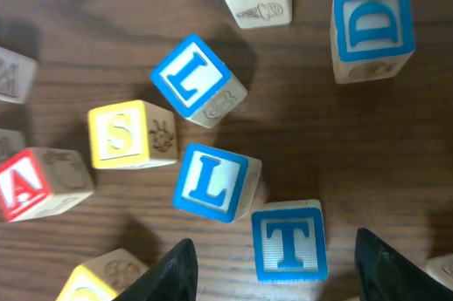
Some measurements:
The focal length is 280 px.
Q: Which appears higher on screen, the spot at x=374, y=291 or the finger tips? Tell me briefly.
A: In the image, the finger tips appear higher than the spot at x=374, y=291.
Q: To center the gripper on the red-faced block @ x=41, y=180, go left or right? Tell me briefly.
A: With respect to the fingers, the red-faced block @ x=41, y=180 is located on the left.
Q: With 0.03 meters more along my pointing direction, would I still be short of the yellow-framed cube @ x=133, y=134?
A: yes
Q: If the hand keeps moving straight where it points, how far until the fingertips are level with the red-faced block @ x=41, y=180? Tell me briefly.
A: The approach-axis offset between the TCP and the red-faced block @ x=41, y=180 is 5 centimeters.
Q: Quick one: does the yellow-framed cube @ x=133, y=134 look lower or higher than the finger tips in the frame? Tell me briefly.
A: The yellow-framed cube @ x=133, y=134 is higher in the frame.
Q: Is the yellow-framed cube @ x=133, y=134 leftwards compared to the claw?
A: yes
